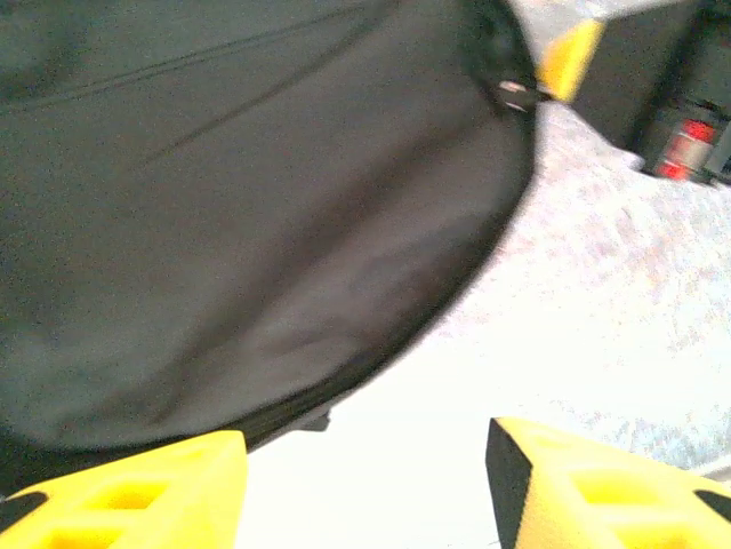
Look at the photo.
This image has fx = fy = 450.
**quick q: the surface at [674, 128] under 40cm from the cam? (Y/N)**
Y

**Depth to the surface at [350, 352], please. Give it in centimetres. Use a full sentence.**
The surface at [350, 352] lies at roughly 21.0cm from the camera.

**With the surface at [523, 434] as zero, what's the depth of the surface at [260, 135]? Give it in centimetres. Use a full sentence.**
The depth gap between the surface at [523, 434] and the farther surface at [260, 135] is 13.2cm.

**Please tell me whether the surface at [352, 48] or the surface at [189, 466] is farther from the camera. Use a full sentence.**
Looking at the surface at [352, 48] and the surface at [189, 466], the one further back is the surface at [352, 48].

**What's the camera's distance to the surface at [495, 17]? Give it in centimetres. Use a full sentence.**
The estimated depth of the surface at [495, 17] from the camera is 24.3cm.

**Can you measure the surface at [189, 466] to the surface at [350, 352]? Give it in centimetres. Tell me briefly.**
Straight-line distance, the surface at [189, 466] to the surface at [350, 352]: 13.9cm.

